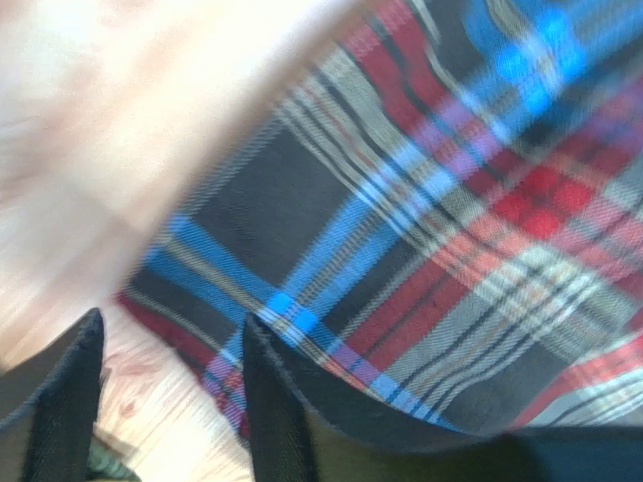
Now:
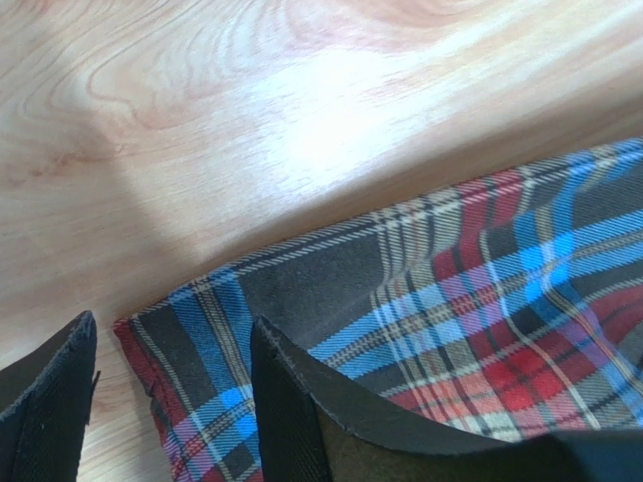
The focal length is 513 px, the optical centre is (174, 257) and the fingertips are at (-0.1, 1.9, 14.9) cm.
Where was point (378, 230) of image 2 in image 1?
[288, 122]
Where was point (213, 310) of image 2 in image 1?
[187, 254]
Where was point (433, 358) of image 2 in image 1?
[434, 218]
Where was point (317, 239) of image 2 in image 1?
[240, 155]
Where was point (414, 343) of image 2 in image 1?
[410, 210]
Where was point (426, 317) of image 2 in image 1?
[412, 180]
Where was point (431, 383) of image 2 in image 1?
[444, 244]
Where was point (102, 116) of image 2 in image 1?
[20, 138]
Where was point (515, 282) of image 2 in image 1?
[510, 101]
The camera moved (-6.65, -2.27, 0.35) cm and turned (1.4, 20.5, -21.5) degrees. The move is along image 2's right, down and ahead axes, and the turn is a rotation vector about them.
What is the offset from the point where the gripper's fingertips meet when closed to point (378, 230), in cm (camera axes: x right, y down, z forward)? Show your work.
Match in image 1: (288, 122)
Lens distortion: small
Without the rotation = (288, 122) rotated by (-1.4, -20.5, 21.5) degrees = (144, 155)
Parallax in x = 144 - 378 = -234 px
Pixels from centre = 144 - 174 = -30 px
Depth = (focal length * move right - pixels from centre * move ahead) / parallax = (513 * (-6.65) - (-30) * 0.35) / (-234) = (-3411.45 - (-10.5)) / (-234) = -3400.95 / (-234) = 14.5 cm
Right of the camera = (x - centre x) * depth / focal length = (378 - 174) * 14.5 / 513 = 5.8 cm
Down from the camera = (y - centre y) * depth / focal length = (230 - 257) * 14.5 / 513 = -0.8 cm
From the fingertips = (right, down, depth) - fingertips = (5.8, -0.8, 14.5) - (-0.1, 1.9, 14.9) = (5.9, -2.7, -0.4) cm
Between the fingers? no
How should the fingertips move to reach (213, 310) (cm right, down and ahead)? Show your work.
Match in image 1: (187, 254)
Lens distortion: small
Without the rotation = (187, 254) rotated by (-1.4, -20.5, 21.5) degrees = (-1, 236)
Parallax in x = -1 - 213 = -214 px
Pixels from centre = -1 - 174 = -175 px
Depth = (focal length * move right - pixels from centre * move ahead) / parallax = (513 * (-6.65) - (-175) * 0.35) / (-214) = (-3411.45 - (-61.25)) / (-214) = -3350.2 / (-214) = 15.7 cm
Right of the camera = (x - centre x) * depth / focal length = (213 - 174) * 15.7 / 513 = 1.2 cm
Down from the camera = (y - centre y) * depth / focal length = (310 - 257) * 15.7 / 513 = 1.6 cm
From the fingertips = (right, down, depth) - fingertips = (1.2, 1.6, 15.7) - (-0.1, 1.9, 14.9) = (1.3, -0.3, 0.8) cm
Between the fingers? maybe
